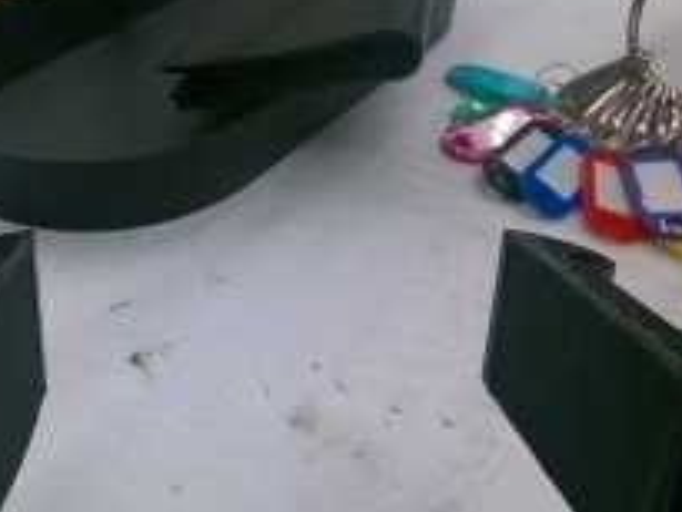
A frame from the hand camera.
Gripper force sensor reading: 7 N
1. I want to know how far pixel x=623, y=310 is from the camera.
0.089 m
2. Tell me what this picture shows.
A gripper's two dark jaws are over a scuffed white surface, with a dark curved container holding a dark folded-looking item at the upper left and a bunch of colourful key tags on metal rings at the upper right.
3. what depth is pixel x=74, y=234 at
0.244 m
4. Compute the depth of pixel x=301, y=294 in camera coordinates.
0.234 m
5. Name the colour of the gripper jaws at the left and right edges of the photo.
The gripper jaws are black, with a slight dark green tint.
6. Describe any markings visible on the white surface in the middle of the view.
The white surface has scattered small dark scuffs and brownish smudges.
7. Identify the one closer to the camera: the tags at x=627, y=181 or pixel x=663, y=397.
pixel x=663, y=397
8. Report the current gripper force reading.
The gripper force sensor reads 7 N.
